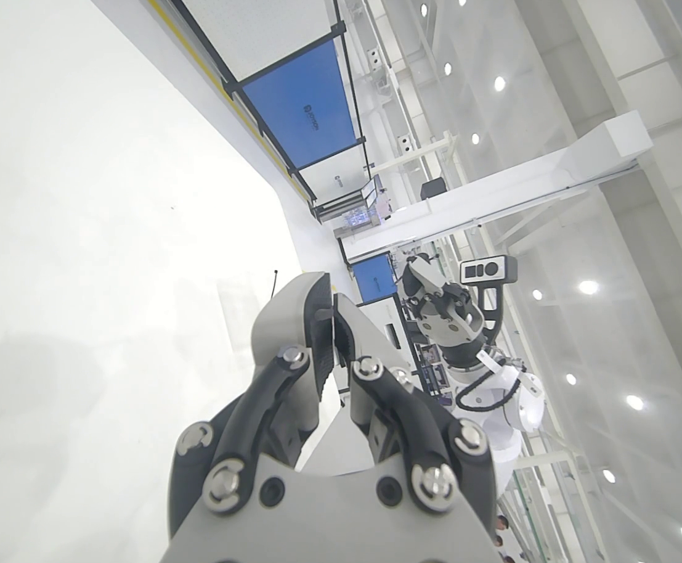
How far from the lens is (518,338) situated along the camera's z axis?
14.981 feet

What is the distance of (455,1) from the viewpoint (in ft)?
12.445

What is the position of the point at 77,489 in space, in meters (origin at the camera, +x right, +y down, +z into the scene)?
(-0.154, 0.120, 0.151)

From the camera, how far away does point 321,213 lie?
3443 mm

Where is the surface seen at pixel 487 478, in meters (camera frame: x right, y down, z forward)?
(0.032, 0.044, 0.064)

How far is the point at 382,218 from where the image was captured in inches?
138.89

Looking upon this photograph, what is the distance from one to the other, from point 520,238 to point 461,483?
4.869 m

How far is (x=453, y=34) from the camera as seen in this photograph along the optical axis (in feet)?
13.045

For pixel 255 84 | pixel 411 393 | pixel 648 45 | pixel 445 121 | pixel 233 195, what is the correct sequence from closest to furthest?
pixel 411 393 → pixel 233 195 → pixel 255 84 → pixel 648 45 → pixel 445 121

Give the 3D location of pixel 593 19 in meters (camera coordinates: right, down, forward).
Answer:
(2.285, -2.407, 2.650)

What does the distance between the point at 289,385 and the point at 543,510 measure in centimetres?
631.3

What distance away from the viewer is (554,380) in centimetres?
422.1

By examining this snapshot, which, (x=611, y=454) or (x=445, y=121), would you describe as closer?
(x=611, y=454)

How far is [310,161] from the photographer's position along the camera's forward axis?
2.608 meters

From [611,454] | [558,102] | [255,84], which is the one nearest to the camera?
[255,84]

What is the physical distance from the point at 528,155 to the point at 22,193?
4.422 m

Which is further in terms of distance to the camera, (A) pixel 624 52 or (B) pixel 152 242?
(A) pixel 624 52

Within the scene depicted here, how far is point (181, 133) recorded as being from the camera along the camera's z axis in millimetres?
352

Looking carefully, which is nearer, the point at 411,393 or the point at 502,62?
the point at 411,393

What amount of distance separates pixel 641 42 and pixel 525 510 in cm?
584.0

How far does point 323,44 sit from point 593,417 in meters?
5.012

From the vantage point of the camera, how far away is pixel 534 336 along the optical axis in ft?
14.310

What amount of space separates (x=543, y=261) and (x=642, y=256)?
3.533ft
